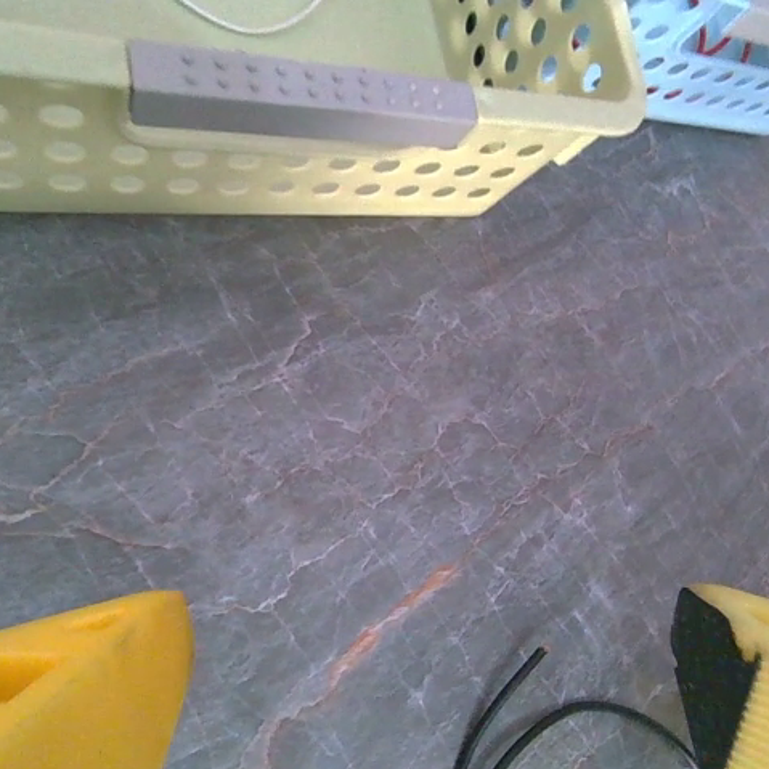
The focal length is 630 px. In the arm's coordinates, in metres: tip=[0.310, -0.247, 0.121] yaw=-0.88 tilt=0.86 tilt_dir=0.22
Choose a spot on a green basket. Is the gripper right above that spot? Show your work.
Green basket: at (10, 135)
Going straight down, the gripper lands at: (263, 600)
Offset right in the image ≈ -0.075 m
Offset up in the image ≈ 0.102 m
Image right, in the arm's axes = (cos(yaw), sin(yaw)) = (cos(-0.88), sin(-0.88)) = (0.637, -0.771)
Image up, in the arm's axes = (-sin(yaw), cos(yaw)) = (0.771, 0.637)
Move = offset right × image right + offset up × image up = -0.075 × (0.637, -0.771) + 0.102 × (0.771, 0.637) = (0.031, 0.123) m
Goal = tip + move = (0.310, -0.247) + (0.031, 0.123) = (0.341, -0.124) m
Distance to move = √(0.031² + 0.123²) = 0.127 m
Lined up (within 0.02 m)? 0.127 ≥ 0.02, so no
